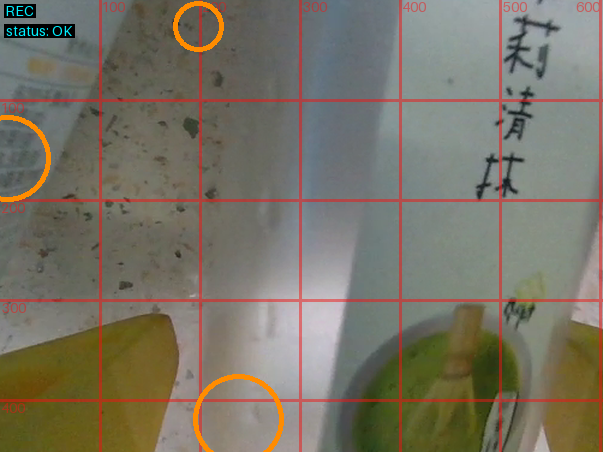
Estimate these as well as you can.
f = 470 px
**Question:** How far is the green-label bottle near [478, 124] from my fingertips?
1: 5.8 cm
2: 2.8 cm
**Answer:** 1

